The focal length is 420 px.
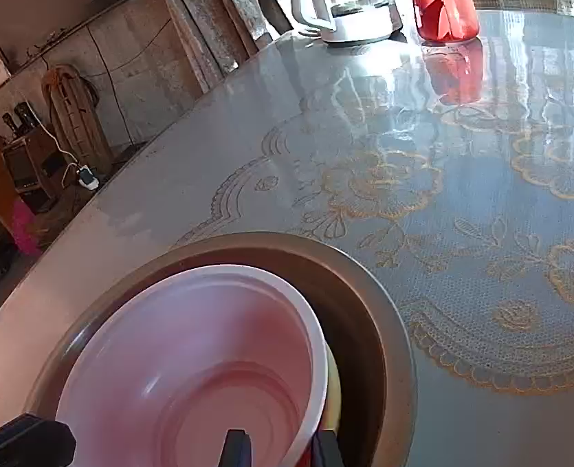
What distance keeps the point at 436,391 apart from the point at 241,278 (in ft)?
0.315

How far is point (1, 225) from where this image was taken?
2.395 m

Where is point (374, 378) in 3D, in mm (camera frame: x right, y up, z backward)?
(29, -47, -131)

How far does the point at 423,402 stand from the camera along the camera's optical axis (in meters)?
0.163

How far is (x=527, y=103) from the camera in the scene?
340 mm

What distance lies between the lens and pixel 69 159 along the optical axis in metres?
1.847

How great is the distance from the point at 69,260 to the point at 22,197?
2.211m

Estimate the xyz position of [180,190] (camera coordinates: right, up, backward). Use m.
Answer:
(-0.099, 0.043, -0.392)

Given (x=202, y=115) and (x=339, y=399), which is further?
(x=202, y=115)

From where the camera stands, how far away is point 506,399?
151mm

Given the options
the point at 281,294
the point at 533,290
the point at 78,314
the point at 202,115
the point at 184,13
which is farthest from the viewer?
the point at 184,13

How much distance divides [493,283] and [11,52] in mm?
2246

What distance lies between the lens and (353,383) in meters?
0.139

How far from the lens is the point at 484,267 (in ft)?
0.692

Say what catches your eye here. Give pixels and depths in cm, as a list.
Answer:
- table [530, 234]: 21.8 cm

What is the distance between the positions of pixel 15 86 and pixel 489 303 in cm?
238.6

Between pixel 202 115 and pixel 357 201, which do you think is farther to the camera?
pixel 202 115

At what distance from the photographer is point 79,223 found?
0.431 m
